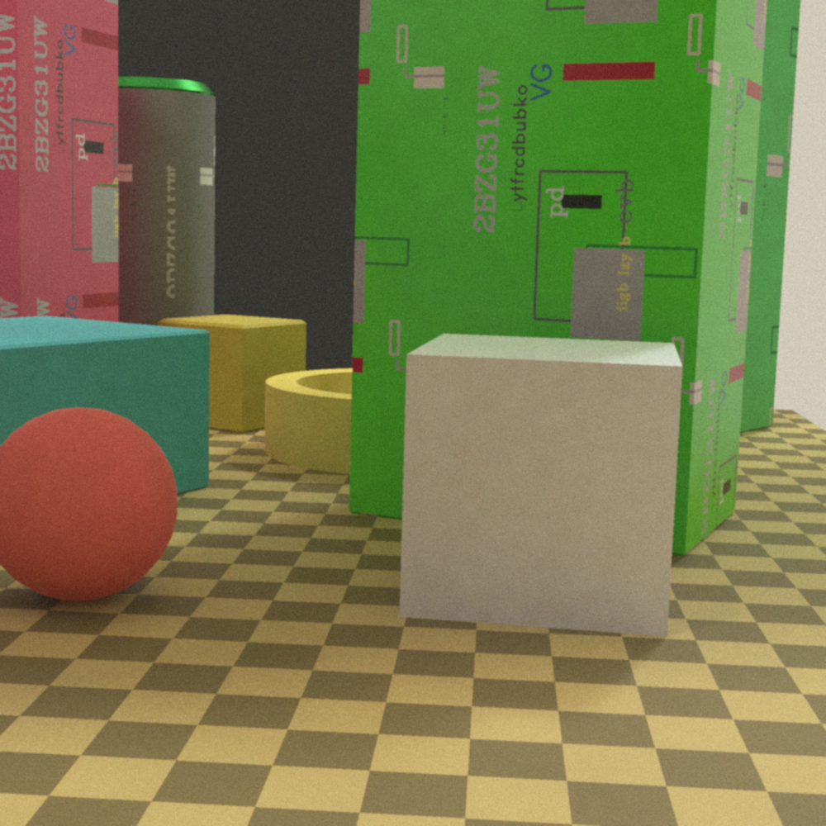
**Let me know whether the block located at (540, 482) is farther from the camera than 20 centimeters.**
Yes

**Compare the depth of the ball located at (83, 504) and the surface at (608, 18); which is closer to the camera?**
The ball located at (83, 504)

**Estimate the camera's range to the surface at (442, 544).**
27.2 centimeters

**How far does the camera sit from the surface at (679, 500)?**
33.2 centimeters

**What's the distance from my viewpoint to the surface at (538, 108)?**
33.5 centimeters

